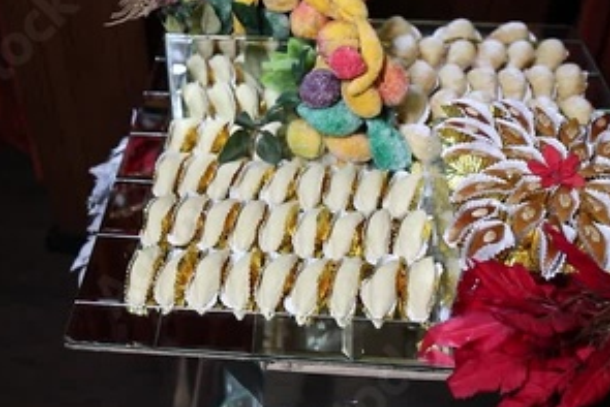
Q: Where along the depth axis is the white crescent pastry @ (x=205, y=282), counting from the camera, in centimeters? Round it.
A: 109
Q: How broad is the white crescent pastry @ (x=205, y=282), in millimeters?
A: 26
